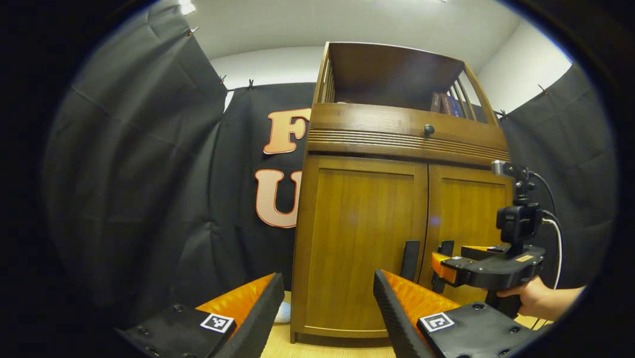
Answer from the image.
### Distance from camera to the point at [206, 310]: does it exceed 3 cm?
yes

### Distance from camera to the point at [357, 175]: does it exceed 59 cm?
no

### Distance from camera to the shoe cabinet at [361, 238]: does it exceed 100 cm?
no

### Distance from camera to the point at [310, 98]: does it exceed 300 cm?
no

